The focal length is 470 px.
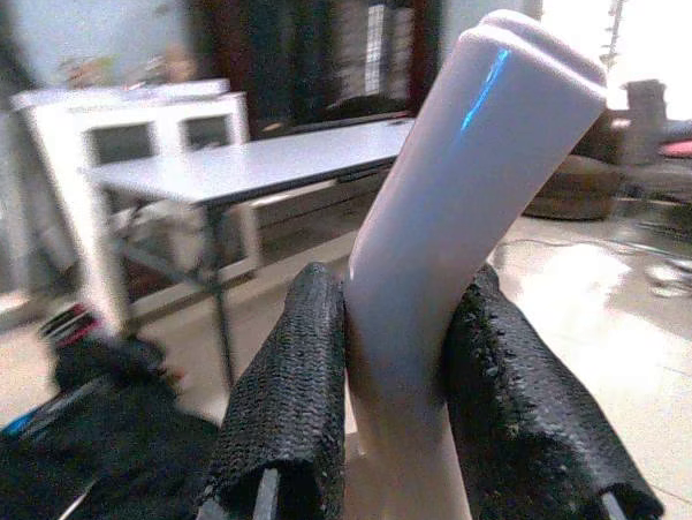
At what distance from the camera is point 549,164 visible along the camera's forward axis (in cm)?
7.1

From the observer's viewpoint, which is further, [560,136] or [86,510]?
[86,510]

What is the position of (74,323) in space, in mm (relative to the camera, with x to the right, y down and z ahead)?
(-604, 141, 1033)

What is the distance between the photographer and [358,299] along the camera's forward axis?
0.268 ft

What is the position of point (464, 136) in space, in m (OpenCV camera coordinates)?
(0.018, -0.019, 0.069)

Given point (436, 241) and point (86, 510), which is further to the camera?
point (86, 510)

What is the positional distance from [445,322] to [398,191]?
23 mm

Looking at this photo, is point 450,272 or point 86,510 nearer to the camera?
point 450,272

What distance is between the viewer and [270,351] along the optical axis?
2.64 inches

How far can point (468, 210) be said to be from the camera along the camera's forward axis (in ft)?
0.23

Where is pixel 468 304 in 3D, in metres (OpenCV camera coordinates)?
(0.020, 0.007, 0.076)

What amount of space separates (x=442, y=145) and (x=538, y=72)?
0.054 feet

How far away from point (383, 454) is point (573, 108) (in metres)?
0.07

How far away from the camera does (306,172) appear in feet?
3.32

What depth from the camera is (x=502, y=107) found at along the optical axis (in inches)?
2.63

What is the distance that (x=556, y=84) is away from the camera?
0.213 feet

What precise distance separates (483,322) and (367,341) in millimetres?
21

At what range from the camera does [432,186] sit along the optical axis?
0.07 meters

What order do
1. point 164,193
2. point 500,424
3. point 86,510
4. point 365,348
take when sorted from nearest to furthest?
point 500,424 < point 365,348 < point 86,510 < point 164,193

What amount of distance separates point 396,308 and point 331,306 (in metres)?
0.01

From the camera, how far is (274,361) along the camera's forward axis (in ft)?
0.21

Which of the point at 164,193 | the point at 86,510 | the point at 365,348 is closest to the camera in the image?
the point at 365,348
